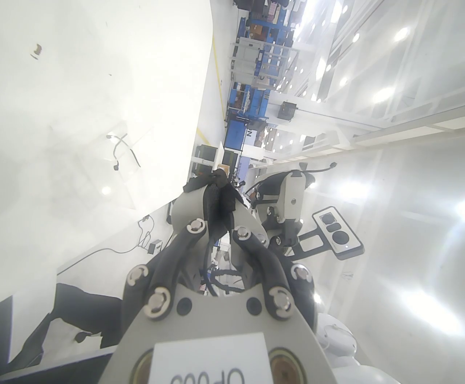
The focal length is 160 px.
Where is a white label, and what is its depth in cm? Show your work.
Pixel: (238, 359)
Edges: (152, 358), (268, 358)
Apparent size = 268 − 152 = 116 px
True size ≈ 3.3 cm
Depth = focal length × true size / apparent size = 160 × 3.3 / 116 = 4.6 cm
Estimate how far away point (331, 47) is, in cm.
487.5
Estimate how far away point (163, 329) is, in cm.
5.4
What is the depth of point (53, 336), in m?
0.963
